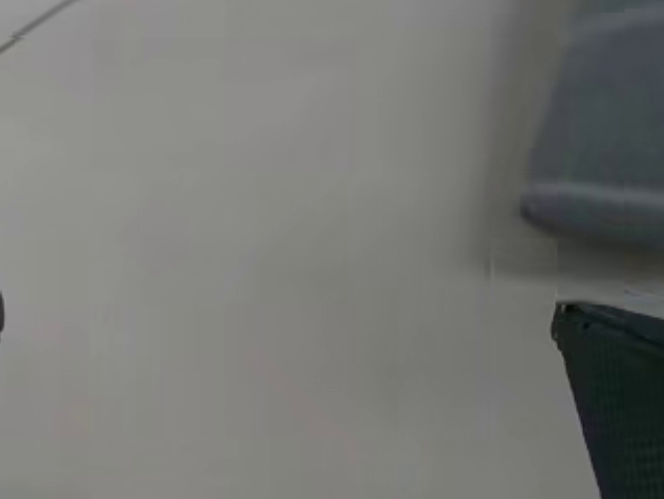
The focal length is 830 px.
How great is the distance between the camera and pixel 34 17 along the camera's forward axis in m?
0.29

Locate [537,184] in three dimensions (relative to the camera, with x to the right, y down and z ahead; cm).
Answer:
(4.1, -1.3, 17.2)

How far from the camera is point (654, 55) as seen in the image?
17.4cm

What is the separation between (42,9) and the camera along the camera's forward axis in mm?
291

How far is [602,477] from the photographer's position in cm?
9.6

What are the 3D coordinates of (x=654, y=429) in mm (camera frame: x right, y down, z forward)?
(31, 18, 84)

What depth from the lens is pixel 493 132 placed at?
0.20m

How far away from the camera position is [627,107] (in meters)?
0.17

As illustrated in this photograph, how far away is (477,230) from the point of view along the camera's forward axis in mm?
178

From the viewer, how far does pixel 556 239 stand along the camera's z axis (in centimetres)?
17.2

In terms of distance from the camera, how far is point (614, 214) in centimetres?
16.3

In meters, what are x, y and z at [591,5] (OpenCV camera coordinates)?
(0.057, -0.054, 0.193)
